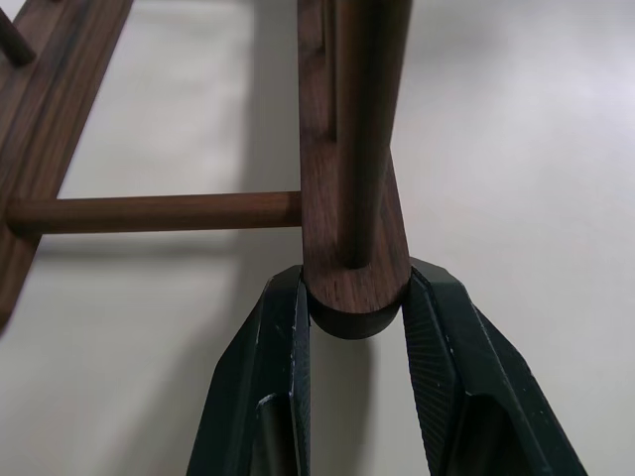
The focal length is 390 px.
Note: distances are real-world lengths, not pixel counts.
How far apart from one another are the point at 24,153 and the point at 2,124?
1.4 centimetres

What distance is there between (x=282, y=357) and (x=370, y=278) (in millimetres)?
28

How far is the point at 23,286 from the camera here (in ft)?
0.41

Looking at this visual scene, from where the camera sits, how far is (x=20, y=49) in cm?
14.4

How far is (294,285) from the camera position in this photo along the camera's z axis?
0.08m

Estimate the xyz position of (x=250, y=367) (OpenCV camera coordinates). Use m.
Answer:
(-0.012, 0.021, 0.066)

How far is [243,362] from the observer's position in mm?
67

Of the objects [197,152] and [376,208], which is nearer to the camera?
[376,208]

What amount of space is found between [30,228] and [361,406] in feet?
0.36

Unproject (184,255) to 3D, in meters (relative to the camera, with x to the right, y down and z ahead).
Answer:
(-0.044, 0.004, 0.127)

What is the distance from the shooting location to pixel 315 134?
10.9 cm

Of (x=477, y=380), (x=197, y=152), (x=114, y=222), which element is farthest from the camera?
(x=197, y=152)

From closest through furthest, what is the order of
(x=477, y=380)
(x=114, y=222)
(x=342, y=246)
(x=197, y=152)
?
(x=477, y=380), (x=342, y=246), (x=114, y=222), (x=197, y=152)

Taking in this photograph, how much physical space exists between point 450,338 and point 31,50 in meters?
0.18

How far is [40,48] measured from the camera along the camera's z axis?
6.02 inches

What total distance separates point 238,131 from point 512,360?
0.13 meters

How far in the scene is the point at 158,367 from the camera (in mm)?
110

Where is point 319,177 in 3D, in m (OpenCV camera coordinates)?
(0.000, -0.016, 0.101)

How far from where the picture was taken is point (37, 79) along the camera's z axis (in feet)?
0.48

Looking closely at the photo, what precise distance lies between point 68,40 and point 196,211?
11.4 centimetres

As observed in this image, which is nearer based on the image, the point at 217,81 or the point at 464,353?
the point at 464,353

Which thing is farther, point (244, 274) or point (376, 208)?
point (244, 274)

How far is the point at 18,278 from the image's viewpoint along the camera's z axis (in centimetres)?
12.4
